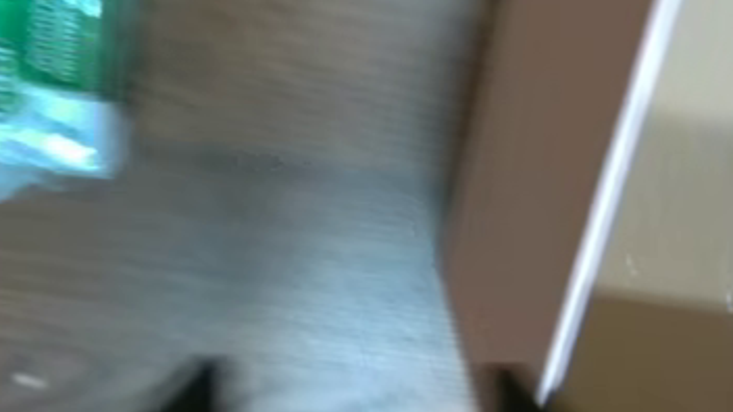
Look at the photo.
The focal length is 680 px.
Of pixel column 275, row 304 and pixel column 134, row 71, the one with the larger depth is pixel column 275, row 304.
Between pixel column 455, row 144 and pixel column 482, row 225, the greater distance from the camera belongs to pixel column 455, row 144.
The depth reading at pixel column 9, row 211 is 0.227 m.
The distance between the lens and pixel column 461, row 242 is 0.210 m.
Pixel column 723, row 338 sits 0.228 m from the camera.
